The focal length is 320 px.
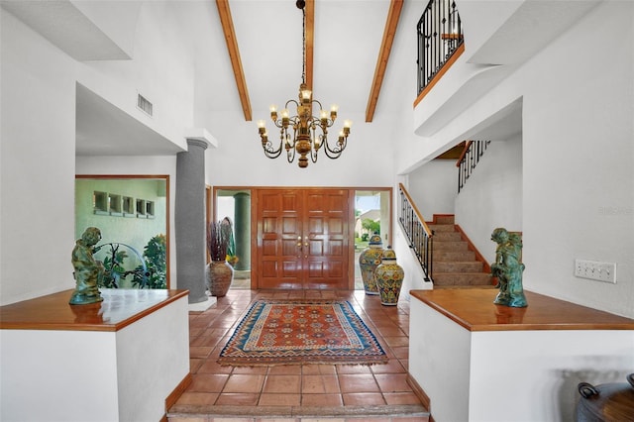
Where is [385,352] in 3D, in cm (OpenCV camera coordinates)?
(66, 136, 311)

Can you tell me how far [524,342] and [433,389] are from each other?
2.36 feet

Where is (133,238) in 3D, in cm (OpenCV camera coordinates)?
(-368, 55, 647)

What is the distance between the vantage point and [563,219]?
6.35ft

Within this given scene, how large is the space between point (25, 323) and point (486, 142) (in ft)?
18.5

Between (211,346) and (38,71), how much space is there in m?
2.65

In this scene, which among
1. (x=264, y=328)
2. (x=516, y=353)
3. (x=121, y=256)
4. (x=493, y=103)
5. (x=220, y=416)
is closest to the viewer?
(x=516, y=353)

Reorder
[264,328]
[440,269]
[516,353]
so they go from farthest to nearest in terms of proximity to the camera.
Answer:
[440,269]
[264,328]
[516,353]

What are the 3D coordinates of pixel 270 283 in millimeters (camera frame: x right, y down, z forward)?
(-886, 1400, 6203)

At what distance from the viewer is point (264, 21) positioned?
14.9 feet

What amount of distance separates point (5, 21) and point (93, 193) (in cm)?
446

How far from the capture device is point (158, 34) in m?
3.73

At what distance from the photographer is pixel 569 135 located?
1.90 meters

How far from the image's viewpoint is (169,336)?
2.17m

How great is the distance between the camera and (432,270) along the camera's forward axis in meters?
4.68

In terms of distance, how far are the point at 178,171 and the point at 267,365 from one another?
3.13 m

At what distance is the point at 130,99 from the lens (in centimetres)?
311

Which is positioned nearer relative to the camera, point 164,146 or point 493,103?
point 493,103

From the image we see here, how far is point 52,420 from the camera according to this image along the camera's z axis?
158cm

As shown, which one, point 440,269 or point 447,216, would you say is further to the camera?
point 447,216

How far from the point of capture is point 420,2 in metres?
4.14

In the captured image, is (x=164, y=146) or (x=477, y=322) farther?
(x=164, y=146)

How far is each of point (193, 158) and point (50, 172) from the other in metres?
2.65
